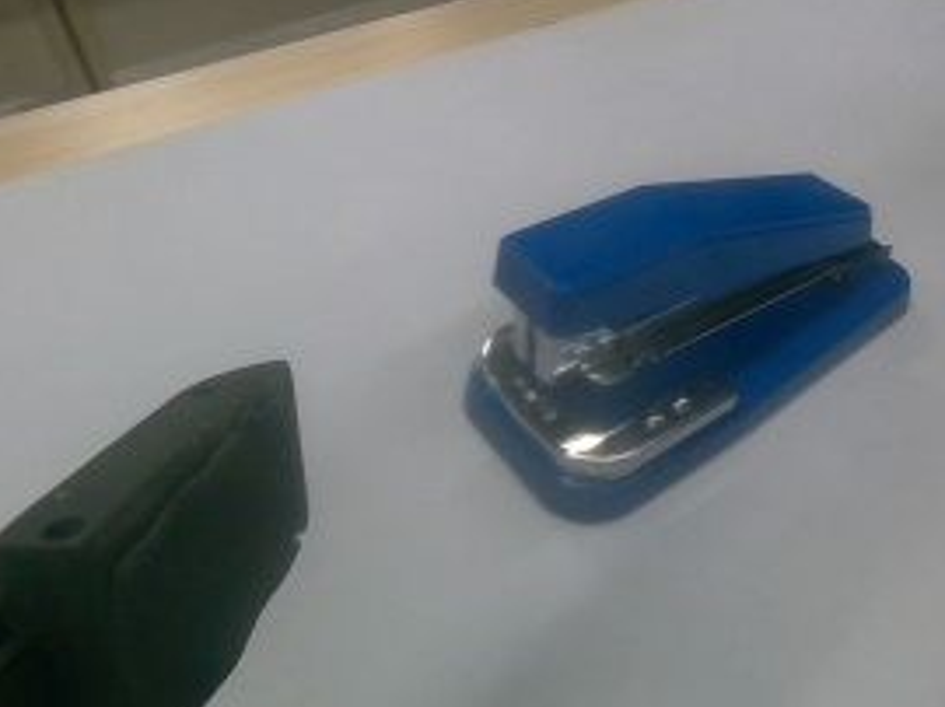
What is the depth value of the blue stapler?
Approx. 17.6 cm.
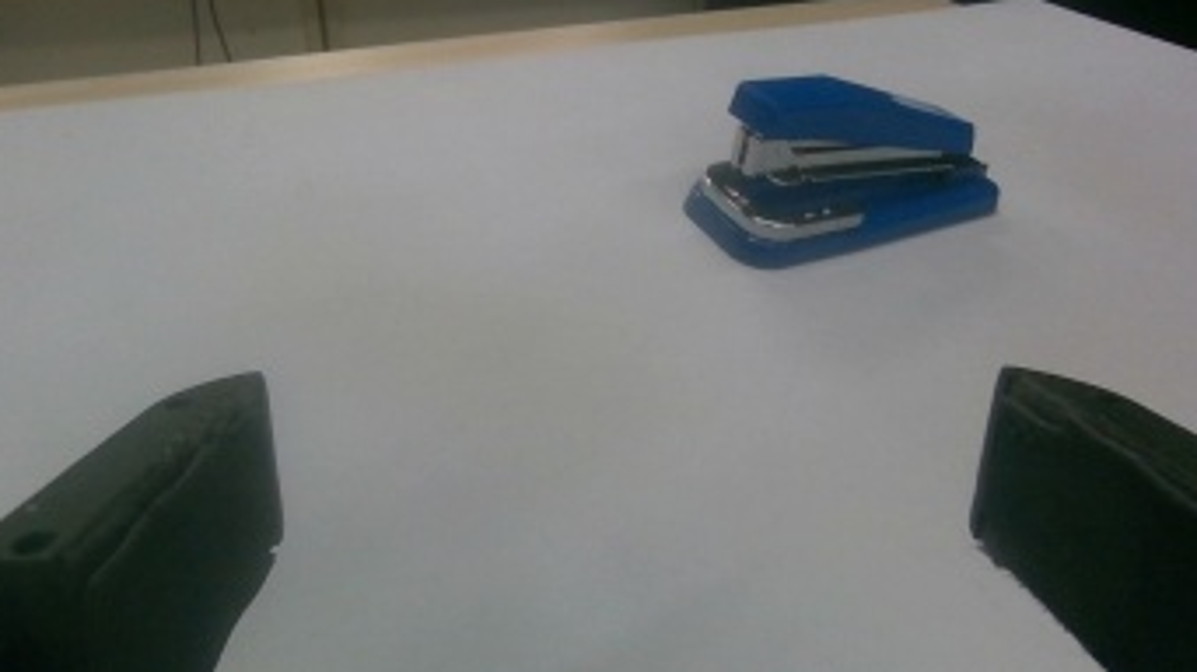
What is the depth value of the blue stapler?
Approx. 29.5 cm.
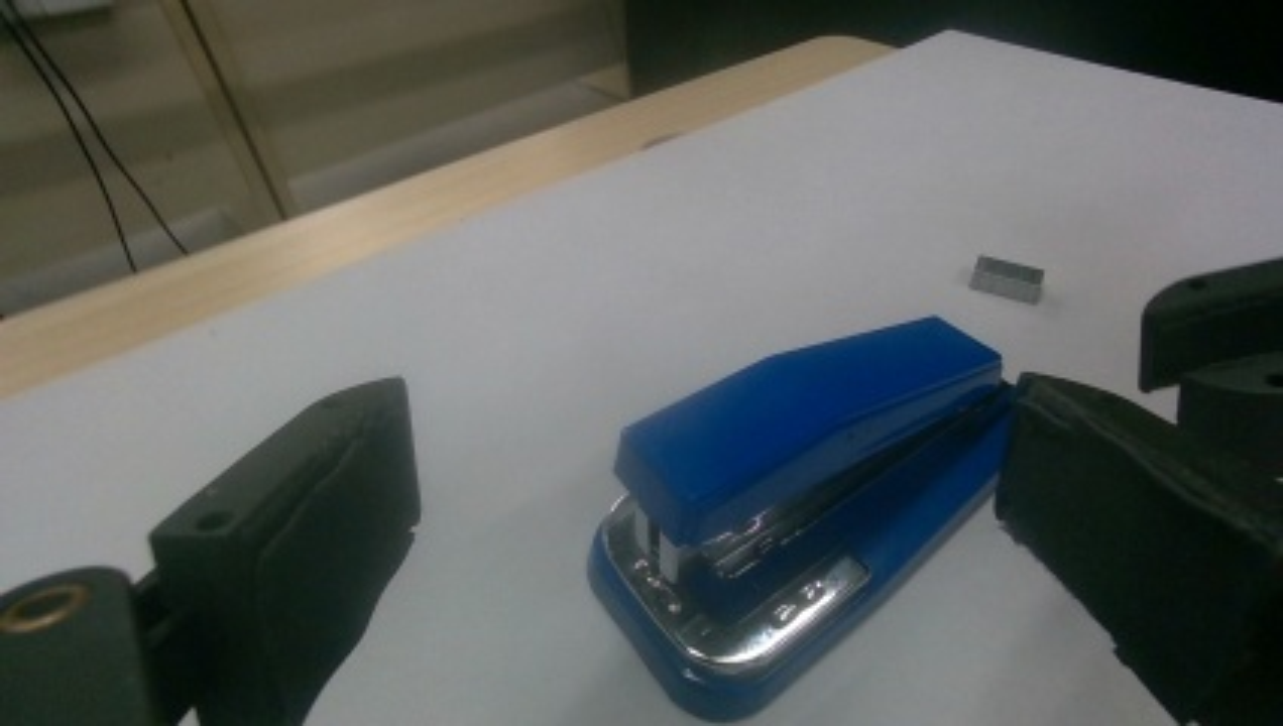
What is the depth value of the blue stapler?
Approx. 13.6 cm.
